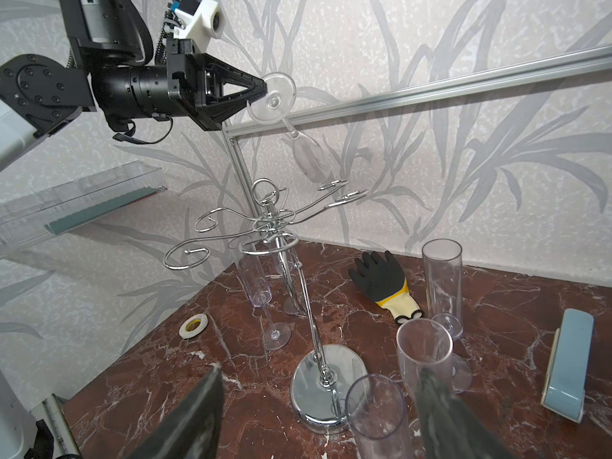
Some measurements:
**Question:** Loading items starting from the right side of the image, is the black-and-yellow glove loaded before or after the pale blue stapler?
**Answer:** after

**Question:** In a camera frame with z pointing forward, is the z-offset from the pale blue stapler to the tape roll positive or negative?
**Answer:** positive

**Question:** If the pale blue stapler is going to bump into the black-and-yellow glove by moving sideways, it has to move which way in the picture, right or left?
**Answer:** left

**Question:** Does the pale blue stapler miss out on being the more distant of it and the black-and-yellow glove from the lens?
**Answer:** yes

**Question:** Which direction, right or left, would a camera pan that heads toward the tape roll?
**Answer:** left

